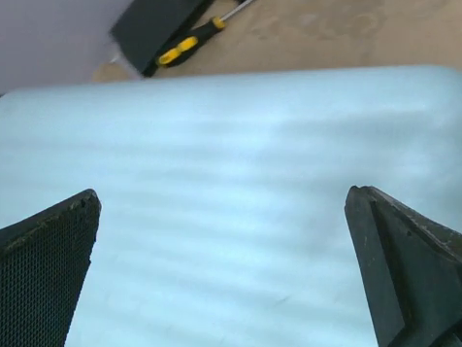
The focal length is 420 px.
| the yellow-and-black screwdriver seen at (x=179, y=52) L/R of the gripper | left |
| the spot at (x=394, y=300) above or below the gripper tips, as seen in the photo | below |
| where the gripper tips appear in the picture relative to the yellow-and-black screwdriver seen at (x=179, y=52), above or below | below |
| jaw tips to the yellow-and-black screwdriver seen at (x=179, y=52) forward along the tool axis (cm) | 36.0 |
